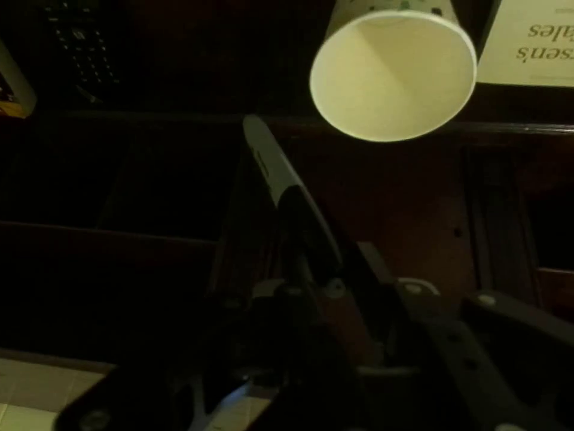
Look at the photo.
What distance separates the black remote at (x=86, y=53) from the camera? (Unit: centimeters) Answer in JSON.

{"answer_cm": 35.2}

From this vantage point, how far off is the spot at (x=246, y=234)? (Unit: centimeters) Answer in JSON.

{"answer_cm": 36.1}

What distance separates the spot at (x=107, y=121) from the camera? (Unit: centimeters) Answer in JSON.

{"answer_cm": 45.3}

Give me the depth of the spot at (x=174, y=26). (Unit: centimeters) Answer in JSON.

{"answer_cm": 35.7}

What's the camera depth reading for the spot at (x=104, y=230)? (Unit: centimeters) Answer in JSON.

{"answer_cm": 38.6}

